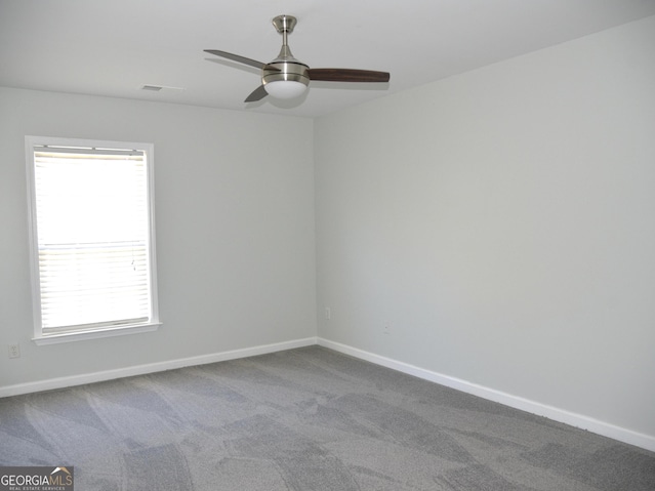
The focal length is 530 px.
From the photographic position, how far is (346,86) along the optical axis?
457cm

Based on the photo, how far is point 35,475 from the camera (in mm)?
3105

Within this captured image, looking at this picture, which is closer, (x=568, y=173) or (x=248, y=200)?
(x=568, y=173)

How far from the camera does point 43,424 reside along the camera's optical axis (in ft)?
12.5

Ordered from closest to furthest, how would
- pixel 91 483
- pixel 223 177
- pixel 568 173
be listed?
1. pixel 91 483
2. pixel 568 173
3. pixel 223 177

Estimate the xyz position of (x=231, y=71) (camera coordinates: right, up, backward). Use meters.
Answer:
(-0.73, 1.32, -3.98)

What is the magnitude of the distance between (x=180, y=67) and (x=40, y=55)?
3.00 feet

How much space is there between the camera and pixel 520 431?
3542 mm

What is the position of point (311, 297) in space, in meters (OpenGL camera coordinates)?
(-0.19, -0.60, -6.07)

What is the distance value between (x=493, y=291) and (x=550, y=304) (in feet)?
1.61

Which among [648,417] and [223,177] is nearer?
[648,417]

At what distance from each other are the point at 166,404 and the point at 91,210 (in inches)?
74.0

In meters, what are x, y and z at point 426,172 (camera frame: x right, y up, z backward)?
(0.88, 0.64, -4.64)

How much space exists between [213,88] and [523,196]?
8.84 ft

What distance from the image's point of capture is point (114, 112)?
4814mm

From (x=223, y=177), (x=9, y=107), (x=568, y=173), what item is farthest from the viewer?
(x=223, y=177)

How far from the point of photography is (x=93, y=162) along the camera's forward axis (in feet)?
15.6

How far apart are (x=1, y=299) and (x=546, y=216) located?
14.3 feet

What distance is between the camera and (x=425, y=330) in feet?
15.4

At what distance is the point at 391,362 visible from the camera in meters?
5.08

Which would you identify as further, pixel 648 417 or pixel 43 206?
pixel 43 206

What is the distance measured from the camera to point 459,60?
12.8 ft

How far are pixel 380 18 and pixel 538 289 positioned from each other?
2149mm
